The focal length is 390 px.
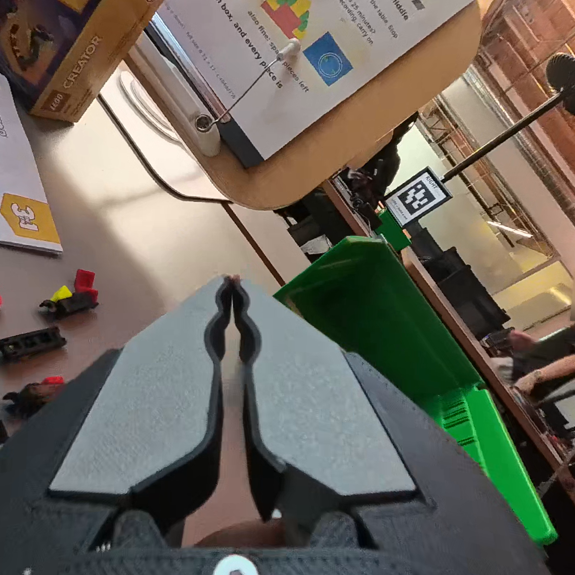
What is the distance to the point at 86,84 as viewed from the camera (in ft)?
0.788

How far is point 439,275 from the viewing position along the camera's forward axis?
2.906m

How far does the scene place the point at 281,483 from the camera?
6.8 centimetres

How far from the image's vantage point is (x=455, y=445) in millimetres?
76

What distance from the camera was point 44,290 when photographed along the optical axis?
15.9cm

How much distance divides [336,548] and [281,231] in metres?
0.520

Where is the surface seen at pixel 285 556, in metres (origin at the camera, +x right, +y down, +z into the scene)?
(-0.001, 0.037, 0.050)

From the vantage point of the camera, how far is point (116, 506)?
5.6 centimetres

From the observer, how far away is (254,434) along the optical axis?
7.2cm

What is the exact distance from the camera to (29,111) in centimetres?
22.4

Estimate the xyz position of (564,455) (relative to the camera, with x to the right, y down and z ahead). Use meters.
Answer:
(2.496, 1.606, 3.889)

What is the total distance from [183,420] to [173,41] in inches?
11.15

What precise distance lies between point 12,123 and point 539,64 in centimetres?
681.5
